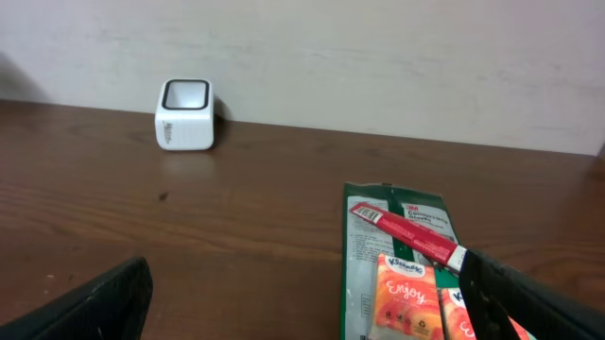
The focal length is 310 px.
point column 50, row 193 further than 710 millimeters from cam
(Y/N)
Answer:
N
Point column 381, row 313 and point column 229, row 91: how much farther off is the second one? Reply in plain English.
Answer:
The difference in camera distance, point column 229, row 91 minus point column 381, row 313, is 369 millimeters.
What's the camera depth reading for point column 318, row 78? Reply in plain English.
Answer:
The camera is separated from point column 318, row 78 by 572 millimeters.
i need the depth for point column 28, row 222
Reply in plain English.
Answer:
The estimated depth of point column 28, row 222 from the camera is 337 millimeters.
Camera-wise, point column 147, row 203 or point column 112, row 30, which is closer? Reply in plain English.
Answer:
Of point column 147, row 203 and point column 112, row 30, the one in front from the camera's view is point column 147, row 203.
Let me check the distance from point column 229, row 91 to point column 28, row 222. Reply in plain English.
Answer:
The vector from point column 229, row 91 to point column 28, row 222 has a length of 373 millimeters.
